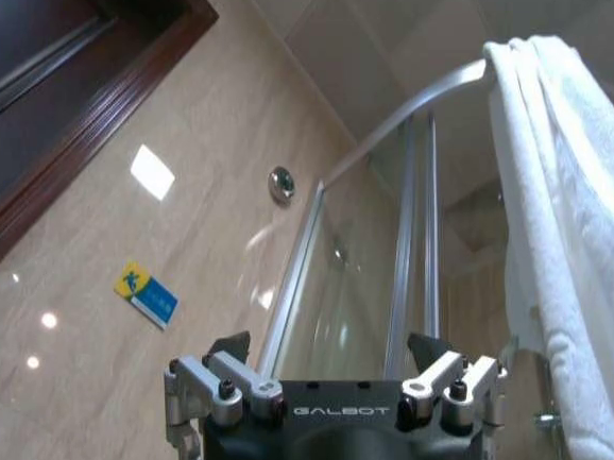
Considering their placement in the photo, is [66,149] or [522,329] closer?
[522,329]

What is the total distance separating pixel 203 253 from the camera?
84.5cm

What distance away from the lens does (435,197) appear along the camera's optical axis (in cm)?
75.7

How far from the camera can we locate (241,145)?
3.463 feet

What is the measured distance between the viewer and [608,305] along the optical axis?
35.5 centimetres

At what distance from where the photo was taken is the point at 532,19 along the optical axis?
1.083 m

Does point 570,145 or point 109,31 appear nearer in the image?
point 570,145

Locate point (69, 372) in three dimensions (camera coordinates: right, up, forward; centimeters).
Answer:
(-40.1, -18.1, 59.1)

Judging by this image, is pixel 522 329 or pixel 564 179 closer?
pixel 564 179

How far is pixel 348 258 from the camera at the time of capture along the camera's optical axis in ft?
3.735

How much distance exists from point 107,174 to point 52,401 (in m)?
0.354

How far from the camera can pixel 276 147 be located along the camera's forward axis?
115.7cm

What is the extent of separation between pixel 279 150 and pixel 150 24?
0.486m

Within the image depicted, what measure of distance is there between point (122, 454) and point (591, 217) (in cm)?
75.1

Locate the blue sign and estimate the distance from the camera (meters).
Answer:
[147,294], 0.721 meters

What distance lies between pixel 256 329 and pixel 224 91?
1.845 ft

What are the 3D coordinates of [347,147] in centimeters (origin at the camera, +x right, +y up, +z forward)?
(17.3, 26.0, 145.1)

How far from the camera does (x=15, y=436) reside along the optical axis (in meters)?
0.526
